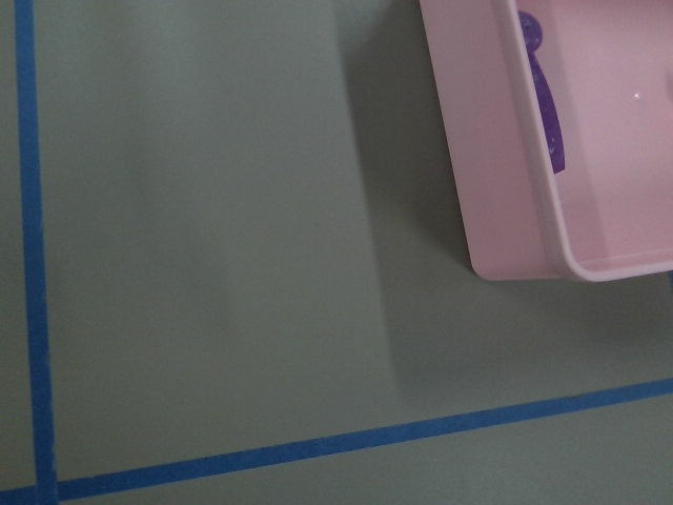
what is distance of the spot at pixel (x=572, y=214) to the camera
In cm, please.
That's 32.8 cm.
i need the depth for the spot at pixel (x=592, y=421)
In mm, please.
311 mm, roughly.
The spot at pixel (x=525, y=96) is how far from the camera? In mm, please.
That's 223 mm.
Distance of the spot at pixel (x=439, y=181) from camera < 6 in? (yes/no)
no
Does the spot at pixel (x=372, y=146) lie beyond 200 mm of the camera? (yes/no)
yes
